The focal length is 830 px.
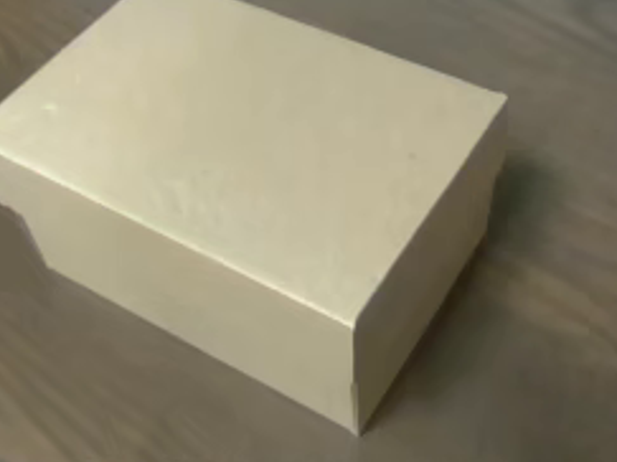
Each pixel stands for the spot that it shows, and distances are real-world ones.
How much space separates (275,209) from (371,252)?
1.70 inches

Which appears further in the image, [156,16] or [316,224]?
[156,16]

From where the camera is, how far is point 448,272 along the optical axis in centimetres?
38.8

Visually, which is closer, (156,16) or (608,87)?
(156,16)

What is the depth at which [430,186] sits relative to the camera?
1.052ft

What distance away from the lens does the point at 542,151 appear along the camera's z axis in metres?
0.47

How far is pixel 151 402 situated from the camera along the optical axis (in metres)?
0.39

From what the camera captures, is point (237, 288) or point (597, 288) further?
point (597, 288)

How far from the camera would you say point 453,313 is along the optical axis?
0.40 metres

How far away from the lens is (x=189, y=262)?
32.5 cm

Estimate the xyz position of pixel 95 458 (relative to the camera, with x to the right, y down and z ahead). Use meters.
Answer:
(-0.096, 0.103, 0.371)

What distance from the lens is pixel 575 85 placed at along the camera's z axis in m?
0.49

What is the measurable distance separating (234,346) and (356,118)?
11.5cm

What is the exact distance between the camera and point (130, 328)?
1.351 ft

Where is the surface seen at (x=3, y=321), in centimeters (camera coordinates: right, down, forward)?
(-15.4, 4.6, 42.2)

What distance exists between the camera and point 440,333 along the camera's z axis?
1.303 feet

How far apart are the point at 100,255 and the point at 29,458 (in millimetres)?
97

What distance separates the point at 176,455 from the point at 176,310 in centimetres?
6.5

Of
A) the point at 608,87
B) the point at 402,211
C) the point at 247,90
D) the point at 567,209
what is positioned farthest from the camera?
the point at 608,87

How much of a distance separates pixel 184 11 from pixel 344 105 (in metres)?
0.10

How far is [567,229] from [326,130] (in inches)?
6.30

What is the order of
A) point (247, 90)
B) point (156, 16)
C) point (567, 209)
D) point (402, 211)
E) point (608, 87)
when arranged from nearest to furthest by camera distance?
point (402, 211) → point (247, 90) → point (156, 16) → point (567, 209) → point (608, 87)

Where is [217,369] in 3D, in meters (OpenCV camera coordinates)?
(-0.043, 0.066, 0.395)
